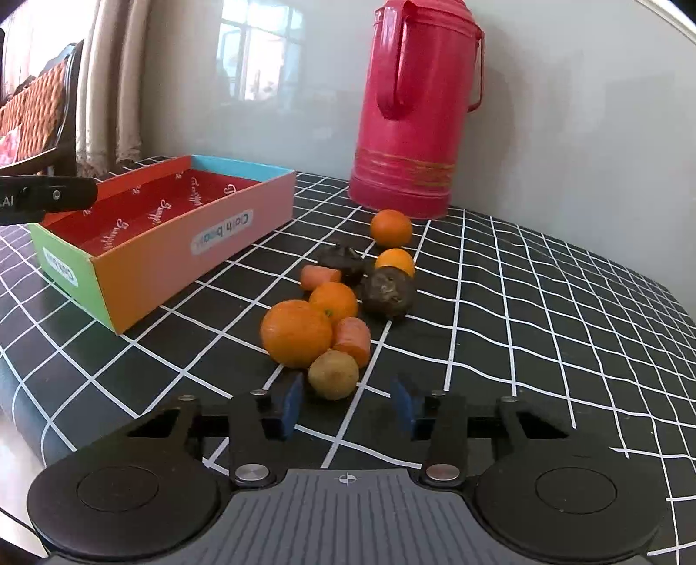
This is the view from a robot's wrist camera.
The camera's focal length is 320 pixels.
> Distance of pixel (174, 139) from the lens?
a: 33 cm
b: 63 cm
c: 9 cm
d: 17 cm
b
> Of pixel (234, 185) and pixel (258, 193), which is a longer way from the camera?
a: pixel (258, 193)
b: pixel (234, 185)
b
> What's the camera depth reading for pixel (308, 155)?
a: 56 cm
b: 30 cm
a
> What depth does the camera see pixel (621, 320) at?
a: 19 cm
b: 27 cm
b
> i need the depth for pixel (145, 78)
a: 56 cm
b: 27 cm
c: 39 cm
a
